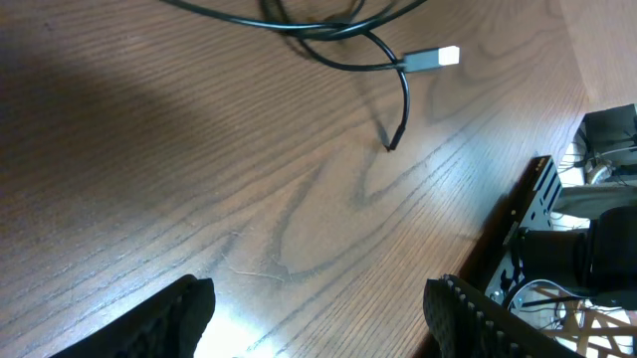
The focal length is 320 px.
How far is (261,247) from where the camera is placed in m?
0.220

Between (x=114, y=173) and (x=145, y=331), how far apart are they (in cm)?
13.5

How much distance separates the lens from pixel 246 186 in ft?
0.716

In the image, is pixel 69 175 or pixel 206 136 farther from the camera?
pixel 206 136

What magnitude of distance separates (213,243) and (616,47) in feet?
2.796

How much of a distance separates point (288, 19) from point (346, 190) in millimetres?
144

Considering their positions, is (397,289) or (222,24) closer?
(222,24)

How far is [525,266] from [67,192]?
1.405 ft

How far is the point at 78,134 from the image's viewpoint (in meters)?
0.166

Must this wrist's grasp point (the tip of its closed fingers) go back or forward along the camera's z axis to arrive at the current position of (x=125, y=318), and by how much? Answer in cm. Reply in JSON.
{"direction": "back", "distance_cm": 2.8}

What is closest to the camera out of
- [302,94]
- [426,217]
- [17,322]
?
[17,322]

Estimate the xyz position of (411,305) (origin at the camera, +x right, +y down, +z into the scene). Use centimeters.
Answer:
(8.5, 11.9, 30.4)

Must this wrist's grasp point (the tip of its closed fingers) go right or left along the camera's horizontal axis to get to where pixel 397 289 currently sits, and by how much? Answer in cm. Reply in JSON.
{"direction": "right", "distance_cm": 7.1}

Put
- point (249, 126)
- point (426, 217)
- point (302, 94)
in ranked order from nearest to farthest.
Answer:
point (249, 126)
point (302, 94)
point (426, 217)

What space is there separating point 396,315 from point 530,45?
0.523 meters

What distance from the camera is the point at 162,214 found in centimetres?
18.6

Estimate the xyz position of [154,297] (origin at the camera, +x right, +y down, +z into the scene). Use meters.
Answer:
(-0.039, 0.028, 0.076)

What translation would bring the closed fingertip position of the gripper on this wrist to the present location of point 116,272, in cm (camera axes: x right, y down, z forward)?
(-10.7, 1.6, 7.5)

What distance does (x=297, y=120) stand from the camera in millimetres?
248

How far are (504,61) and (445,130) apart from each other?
8.25 inches

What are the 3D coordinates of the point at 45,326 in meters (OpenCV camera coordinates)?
(-0.130, 0.070, 0.151)

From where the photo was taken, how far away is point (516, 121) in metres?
0.482

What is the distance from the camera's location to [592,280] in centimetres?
31.1

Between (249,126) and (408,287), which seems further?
(408,287)

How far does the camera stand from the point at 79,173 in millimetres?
165

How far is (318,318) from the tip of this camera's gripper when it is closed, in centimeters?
16.2

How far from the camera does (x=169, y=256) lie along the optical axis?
186 millimetres
